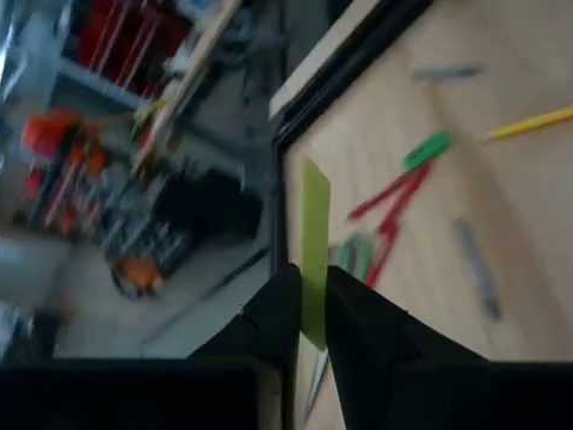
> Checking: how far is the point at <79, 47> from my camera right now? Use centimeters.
Its depth is about 419.2 centimeters.
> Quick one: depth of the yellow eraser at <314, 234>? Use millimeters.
I'd estimate 101 millimeters.
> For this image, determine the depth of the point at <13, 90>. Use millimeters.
Estimated at 4392 millimeters.
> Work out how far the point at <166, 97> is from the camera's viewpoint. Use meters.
About 2.309 meters.
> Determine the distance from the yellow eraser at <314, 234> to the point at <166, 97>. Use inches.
Estimated: 95.7 inches.
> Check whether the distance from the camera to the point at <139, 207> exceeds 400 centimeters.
no
